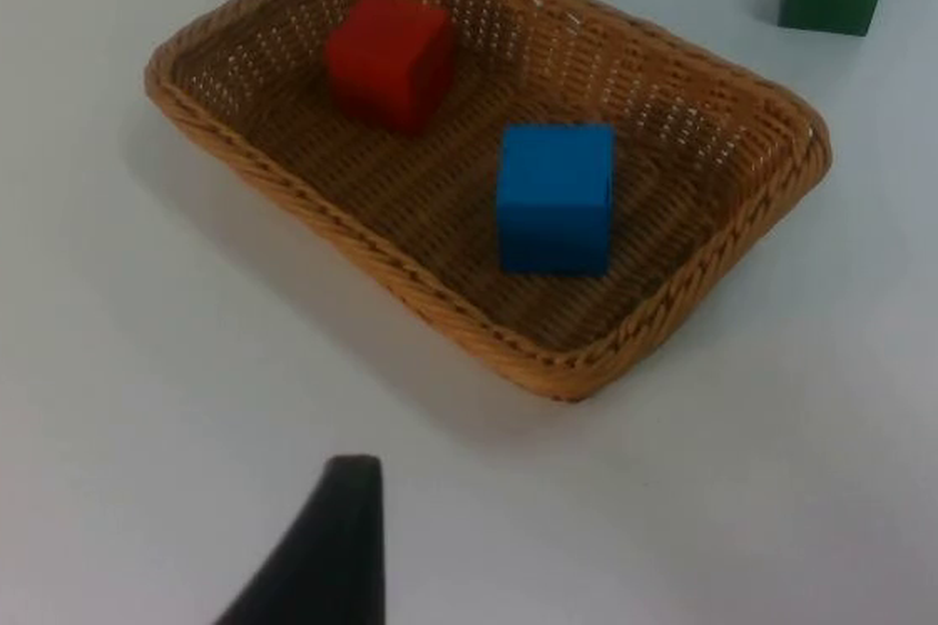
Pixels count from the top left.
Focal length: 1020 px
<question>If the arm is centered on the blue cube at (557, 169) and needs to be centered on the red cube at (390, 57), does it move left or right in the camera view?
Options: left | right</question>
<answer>left</answer>
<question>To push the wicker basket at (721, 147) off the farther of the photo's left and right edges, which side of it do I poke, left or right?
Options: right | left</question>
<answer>right</answer>
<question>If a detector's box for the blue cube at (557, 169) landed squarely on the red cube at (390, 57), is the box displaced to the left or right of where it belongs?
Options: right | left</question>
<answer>left</answer>
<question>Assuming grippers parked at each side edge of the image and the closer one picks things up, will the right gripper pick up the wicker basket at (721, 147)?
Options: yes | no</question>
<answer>yes</answer>
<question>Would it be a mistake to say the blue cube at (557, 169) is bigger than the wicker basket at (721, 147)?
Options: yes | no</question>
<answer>yes</answer>
